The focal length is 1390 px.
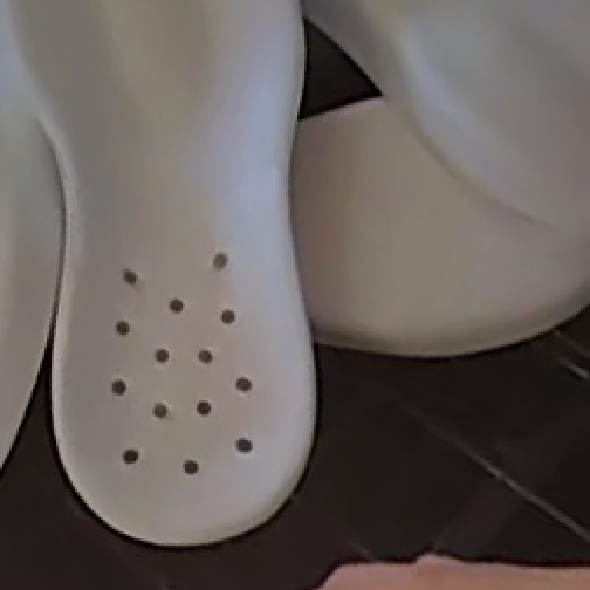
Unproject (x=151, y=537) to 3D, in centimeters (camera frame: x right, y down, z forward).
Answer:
(-5.8, 9.6, 56.1)

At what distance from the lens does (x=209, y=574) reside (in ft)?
1.893

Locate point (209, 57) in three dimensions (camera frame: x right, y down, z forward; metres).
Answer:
(-0.036, -0.102, 0.590)

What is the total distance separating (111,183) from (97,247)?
0.027 m

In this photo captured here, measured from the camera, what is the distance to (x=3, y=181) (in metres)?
0.580

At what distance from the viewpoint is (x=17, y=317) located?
0.583 meters

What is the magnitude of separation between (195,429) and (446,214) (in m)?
0.146

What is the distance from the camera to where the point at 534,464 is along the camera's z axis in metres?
0.623

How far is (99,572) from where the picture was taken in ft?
1.909

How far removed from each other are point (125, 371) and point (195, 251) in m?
0.058

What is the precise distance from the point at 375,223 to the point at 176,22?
0.438 ft

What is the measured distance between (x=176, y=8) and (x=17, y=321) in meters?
0.149

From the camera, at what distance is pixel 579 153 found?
1.973ft

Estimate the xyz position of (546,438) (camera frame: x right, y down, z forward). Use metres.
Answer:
(0.110, 0.063, 0.628)

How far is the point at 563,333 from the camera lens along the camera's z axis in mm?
642

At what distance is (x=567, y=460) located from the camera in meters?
0.633

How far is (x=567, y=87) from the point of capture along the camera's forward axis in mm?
603

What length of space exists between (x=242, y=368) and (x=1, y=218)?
120 millimetres
